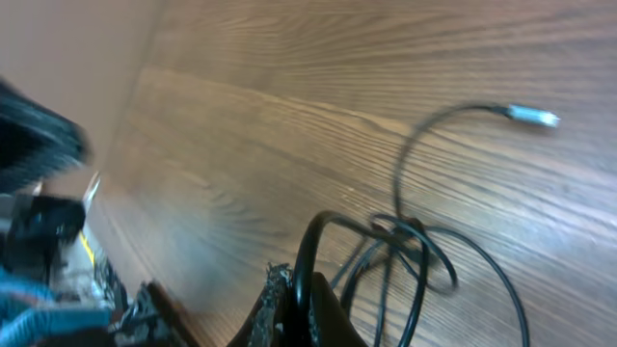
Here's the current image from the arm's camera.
point x=518, y=322 depth value ... 23 cm.
point x=326, y=238 depth value ... 35 cm.
point x=484, y=323 depth value ... 24 cm.
point x=74, y=135 depth value ... 14 cm.
point x=603, y=31 depth value ... 24 cm.
point x=319, y=204 depth value ... 36 cm.
point x=265, y=329 observed depth ... 6 cm.
Euclidean point x=265, y=329–point x=326, y=238 ... 29 cm.
